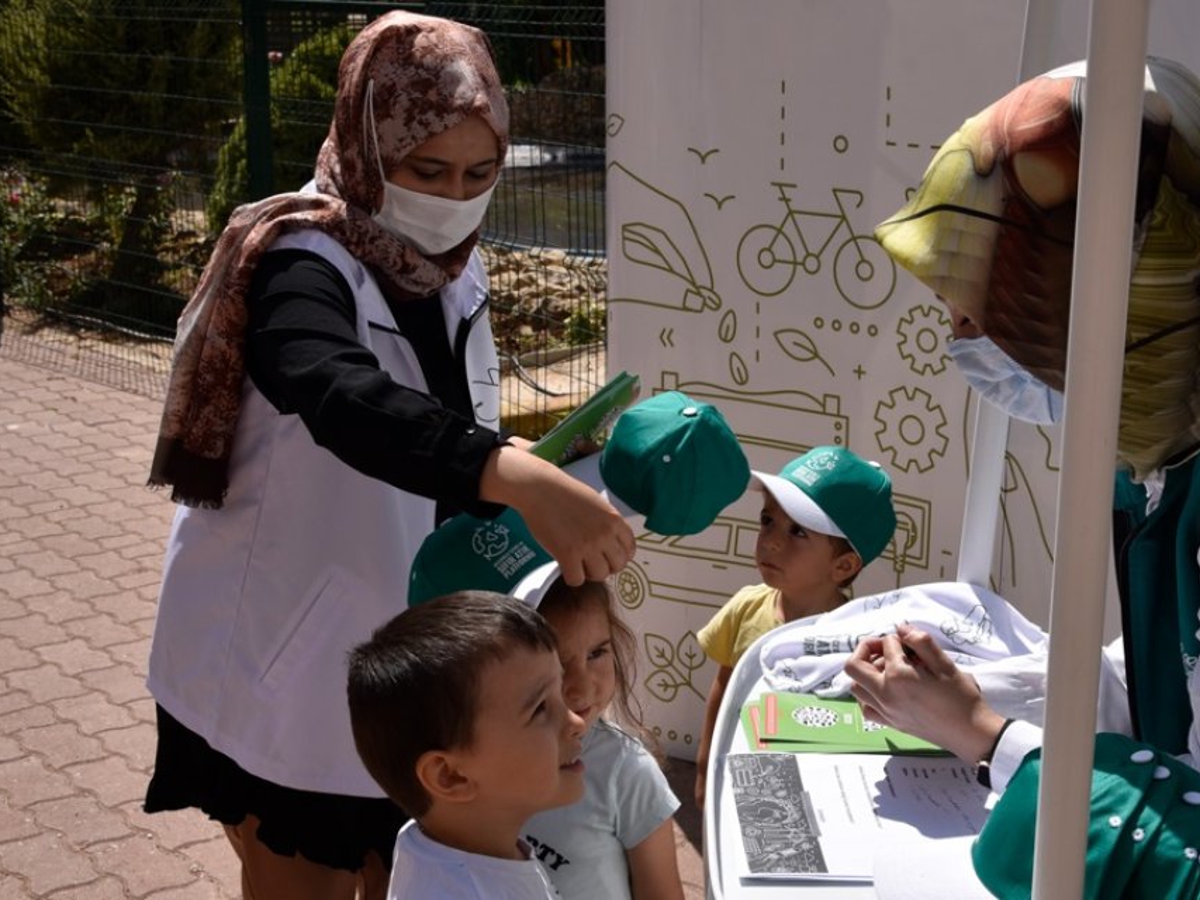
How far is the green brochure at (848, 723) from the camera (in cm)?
217.8
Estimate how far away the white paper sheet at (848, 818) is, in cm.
198.0
